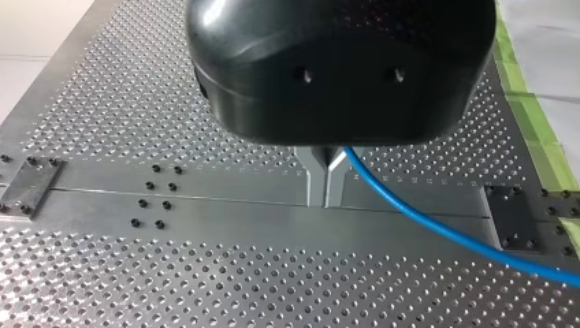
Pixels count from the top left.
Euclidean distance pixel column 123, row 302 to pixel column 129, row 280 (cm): 3
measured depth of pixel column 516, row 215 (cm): 53
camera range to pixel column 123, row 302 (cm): 45
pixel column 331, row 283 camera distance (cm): 47
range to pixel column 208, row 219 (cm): 52
